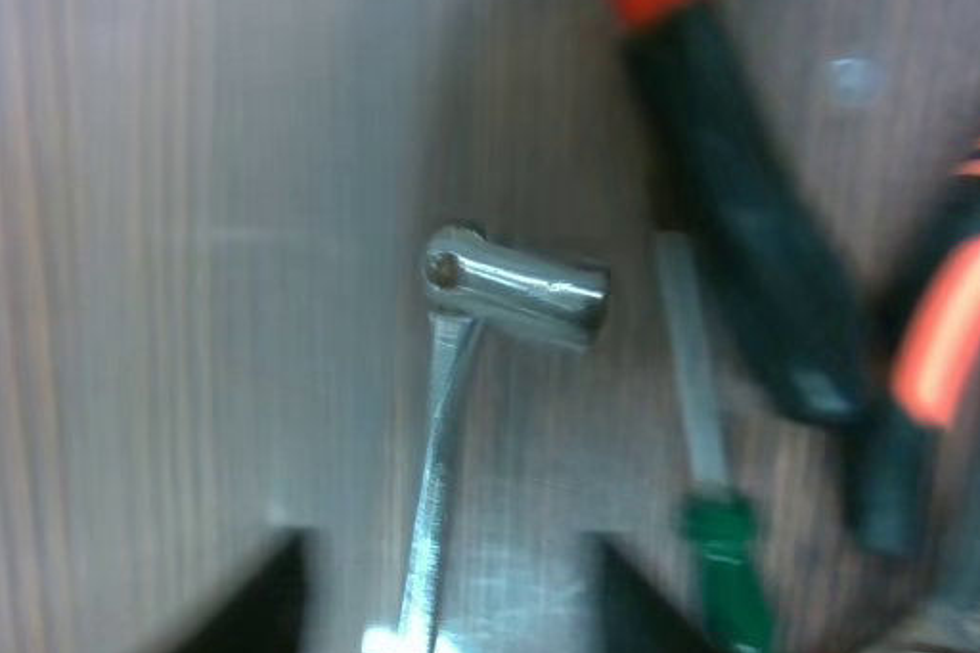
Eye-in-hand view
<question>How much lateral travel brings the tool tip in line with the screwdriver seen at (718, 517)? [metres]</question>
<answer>0.057 metres to the right.</answer>
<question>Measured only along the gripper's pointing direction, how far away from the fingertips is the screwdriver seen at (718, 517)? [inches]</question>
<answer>1.3 inches.</answer>
